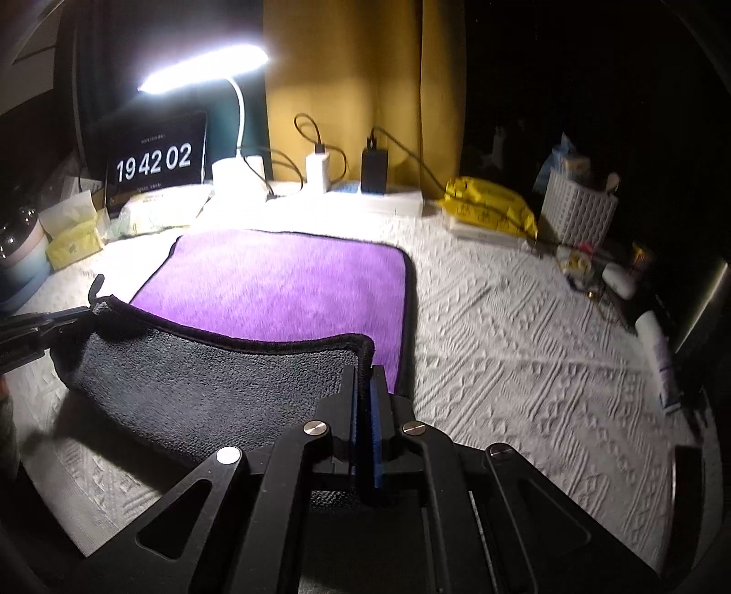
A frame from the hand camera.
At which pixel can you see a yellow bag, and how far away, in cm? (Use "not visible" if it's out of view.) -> [489, 208], 31.7 cm
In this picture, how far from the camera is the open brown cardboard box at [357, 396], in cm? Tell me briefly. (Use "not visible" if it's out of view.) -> not visible
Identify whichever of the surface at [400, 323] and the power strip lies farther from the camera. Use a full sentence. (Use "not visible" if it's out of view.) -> Of the surface at [400, 323] and the power strip, the one sitting further away is the power strip.
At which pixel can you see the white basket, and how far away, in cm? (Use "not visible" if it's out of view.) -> [578, 212], 29.6 cm
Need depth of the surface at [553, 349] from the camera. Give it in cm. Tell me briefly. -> The surface at [553, 349] is at a depth of 21.5 cm.
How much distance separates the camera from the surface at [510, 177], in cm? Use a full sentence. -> From the lens, the surface at [510, 177] is about 39.9 cm away.
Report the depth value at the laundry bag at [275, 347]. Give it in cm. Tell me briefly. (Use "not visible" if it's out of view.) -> not visible
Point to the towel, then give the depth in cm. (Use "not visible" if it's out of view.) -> [283, 283], 26.7 cm
